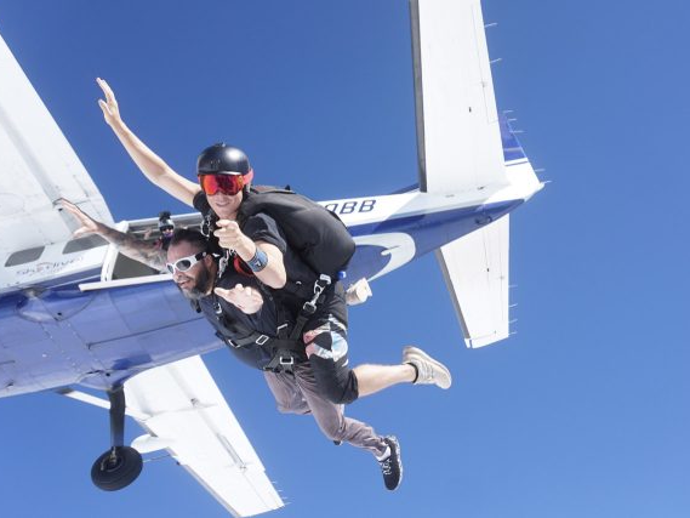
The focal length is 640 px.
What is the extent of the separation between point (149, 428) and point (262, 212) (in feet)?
31.3

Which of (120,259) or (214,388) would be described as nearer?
(120,259)

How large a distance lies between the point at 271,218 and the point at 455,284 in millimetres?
5400

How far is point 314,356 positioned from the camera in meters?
3.78

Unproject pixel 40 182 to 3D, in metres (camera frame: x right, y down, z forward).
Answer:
(-3.87, -0.97, 8.08)

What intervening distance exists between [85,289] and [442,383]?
4.61 metres

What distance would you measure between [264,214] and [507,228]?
567cm

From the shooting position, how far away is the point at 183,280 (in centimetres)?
361

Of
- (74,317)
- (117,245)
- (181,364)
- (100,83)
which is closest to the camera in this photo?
(100,83)

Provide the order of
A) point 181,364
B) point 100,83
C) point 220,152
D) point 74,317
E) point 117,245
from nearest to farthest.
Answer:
point 220,152
point 100,83
point 117,245
point 74,317
point 181,364

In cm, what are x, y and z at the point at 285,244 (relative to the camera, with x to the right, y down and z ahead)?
(-32, -8, 348)

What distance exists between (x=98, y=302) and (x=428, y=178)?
4247mm

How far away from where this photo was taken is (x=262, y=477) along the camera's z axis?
13.0 meters

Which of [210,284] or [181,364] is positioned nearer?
[210,284]

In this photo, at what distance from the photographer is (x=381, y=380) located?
428 centimetres

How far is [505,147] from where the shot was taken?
895cm

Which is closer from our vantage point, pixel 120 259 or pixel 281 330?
pixel 281 330

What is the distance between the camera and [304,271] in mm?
3690

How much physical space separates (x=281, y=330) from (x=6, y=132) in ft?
18.6

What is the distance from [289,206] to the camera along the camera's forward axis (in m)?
3.59

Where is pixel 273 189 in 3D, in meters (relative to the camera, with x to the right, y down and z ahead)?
(-0.43, -0.41, 3.80)

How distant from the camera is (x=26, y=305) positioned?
25.1ft

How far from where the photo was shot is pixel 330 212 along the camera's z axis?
382 centimetres
